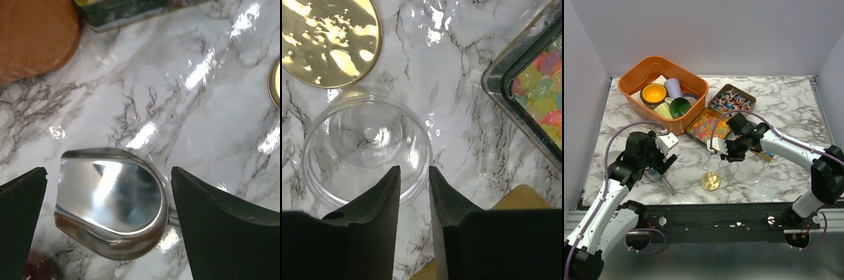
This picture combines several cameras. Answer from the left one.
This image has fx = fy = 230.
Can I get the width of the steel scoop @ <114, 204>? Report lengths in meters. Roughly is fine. 0.14 meters.
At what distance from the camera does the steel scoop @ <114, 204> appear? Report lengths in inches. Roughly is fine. 10 inches.
